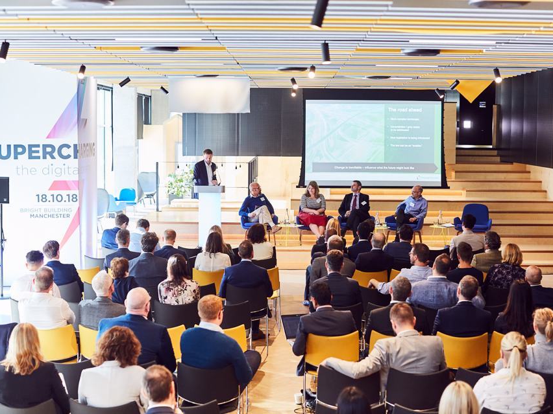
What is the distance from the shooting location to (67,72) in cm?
1078

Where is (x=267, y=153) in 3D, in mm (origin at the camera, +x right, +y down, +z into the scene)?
(-202, -1229, 16131)

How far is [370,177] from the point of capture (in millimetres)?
13984

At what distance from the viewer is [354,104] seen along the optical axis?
45.3ft

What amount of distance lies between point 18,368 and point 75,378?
477 millimetres

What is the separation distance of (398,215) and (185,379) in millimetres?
7778

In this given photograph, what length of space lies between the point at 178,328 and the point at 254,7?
2669 mm

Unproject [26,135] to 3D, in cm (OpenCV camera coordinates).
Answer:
(-352, -100, 988)

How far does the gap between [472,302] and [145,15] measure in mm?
3710

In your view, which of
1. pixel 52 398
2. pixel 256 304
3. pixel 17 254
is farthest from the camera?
pixel 17 254

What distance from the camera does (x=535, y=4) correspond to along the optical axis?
5.67 m

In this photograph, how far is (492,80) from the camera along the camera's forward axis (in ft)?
42.2

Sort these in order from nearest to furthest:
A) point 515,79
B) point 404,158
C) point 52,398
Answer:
point 52,398 → point 404,158 → point 515,79

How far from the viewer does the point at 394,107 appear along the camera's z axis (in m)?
13.8

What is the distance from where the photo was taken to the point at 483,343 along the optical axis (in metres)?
5.32

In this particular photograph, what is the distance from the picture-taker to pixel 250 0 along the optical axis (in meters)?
5.54

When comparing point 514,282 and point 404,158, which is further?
point 404,158

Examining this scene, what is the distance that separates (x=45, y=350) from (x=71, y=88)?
561 centimetres

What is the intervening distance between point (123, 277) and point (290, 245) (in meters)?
6.99

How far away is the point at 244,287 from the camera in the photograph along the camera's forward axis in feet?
22.5

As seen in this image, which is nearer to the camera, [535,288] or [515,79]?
[535,288]

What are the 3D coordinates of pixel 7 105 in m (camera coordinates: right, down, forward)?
(-3.76, -1.41, 9.82)

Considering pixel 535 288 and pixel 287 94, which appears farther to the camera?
pixel 287 94
